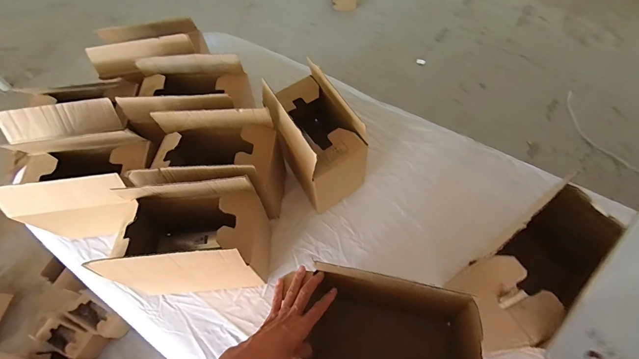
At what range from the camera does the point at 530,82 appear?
6.392 feet

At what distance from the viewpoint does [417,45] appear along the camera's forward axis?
211.3 cm

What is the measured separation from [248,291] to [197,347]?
132 mm

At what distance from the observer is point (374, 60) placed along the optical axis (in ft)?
7.026

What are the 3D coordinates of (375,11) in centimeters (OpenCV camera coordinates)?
(40.2, -121.3, 226.4)

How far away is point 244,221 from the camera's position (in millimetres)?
522

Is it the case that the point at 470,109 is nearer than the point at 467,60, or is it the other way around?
the point at 470,109

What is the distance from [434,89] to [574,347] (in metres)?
1.859

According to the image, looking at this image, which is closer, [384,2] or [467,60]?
[467,60]

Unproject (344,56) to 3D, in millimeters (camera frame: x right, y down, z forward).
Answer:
(178, -867, 2204)

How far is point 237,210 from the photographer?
52.1 cm

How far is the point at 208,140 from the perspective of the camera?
635 millimetres

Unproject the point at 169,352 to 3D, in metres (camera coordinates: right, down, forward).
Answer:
(-0.307, 0.356, 0.643)

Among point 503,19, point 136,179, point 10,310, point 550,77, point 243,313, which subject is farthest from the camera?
point 503,19

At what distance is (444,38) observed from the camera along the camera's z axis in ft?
6.911

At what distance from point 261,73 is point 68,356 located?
3.924 ft

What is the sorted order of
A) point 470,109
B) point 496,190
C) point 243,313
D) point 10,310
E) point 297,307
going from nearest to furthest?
point 297,307 → point 243,313 → point 496,190 → point 10,310 → point 470,109

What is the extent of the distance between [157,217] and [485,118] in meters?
1.709

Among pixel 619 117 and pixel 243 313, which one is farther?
pixel 619 117

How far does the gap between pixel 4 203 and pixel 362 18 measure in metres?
2.274

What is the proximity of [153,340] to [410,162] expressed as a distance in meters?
0.689

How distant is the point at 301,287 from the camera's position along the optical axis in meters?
0.473

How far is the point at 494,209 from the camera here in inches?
26.04
